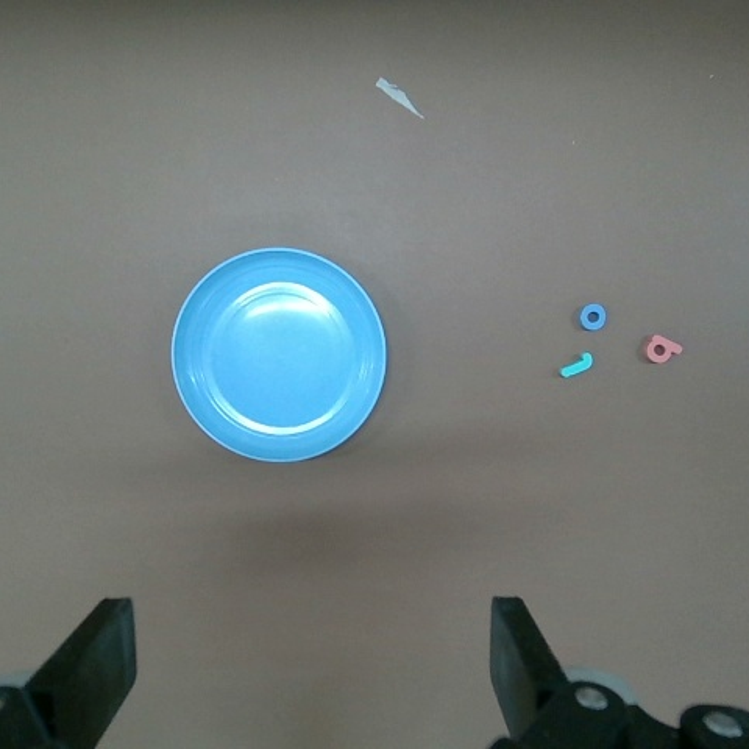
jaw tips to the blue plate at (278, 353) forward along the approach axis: 41.9 centimetres
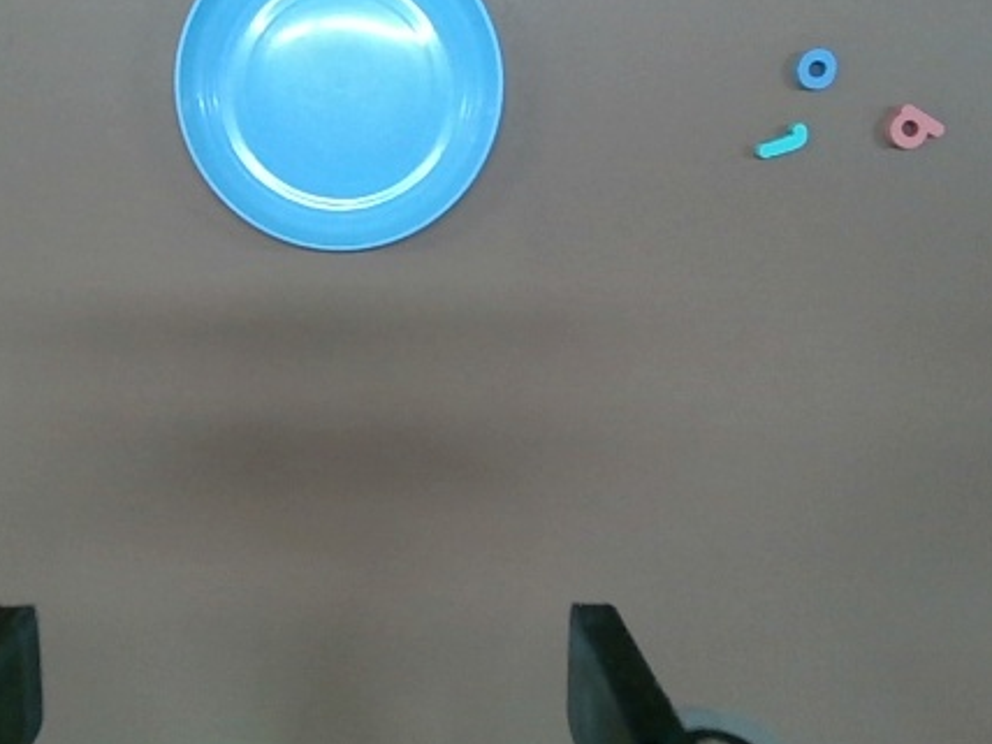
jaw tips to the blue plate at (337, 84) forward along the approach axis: 41.2 centimetres
